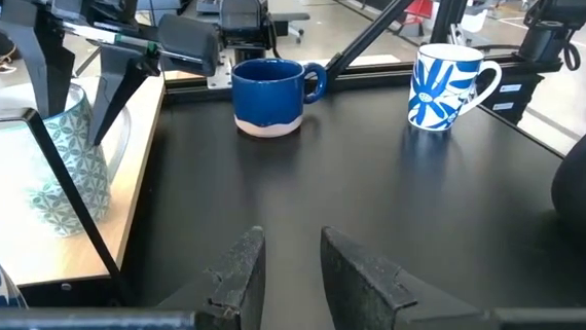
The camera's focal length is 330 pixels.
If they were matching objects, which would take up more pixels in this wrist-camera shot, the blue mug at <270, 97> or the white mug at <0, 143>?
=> the white mug
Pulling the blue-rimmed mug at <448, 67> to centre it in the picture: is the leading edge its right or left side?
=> left
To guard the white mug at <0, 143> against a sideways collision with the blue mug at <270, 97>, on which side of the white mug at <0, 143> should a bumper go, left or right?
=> right
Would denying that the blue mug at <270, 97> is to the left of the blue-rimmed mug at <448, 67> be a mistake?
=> yes
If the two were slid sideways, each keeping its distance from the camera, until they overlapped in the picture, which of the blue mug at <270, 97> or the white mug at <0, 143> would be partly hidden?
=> the blue mug
